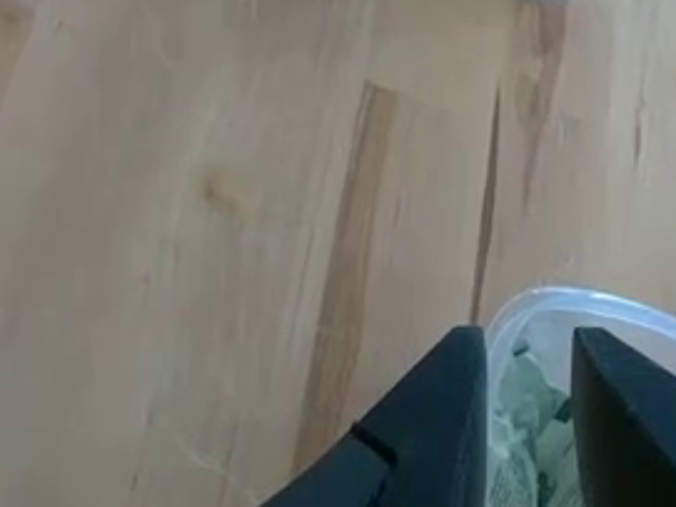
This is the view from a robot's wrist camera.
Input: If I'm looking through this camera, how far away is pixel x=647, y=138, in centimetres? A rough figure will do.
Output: approximately 27 centimetres
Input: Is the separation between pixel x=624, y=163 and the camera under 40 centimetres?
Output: yes
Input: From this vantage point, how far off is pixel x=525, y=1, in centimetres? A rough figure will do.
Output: approximately 27 centimetres
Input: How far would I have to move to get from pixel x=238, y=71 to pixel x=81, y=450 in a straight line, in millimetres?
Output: approximately 106 millimetres
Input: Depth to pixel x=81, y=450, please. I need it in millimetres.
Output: approximately 194 millimetres
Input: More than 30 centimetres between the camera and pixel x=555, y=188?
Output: no
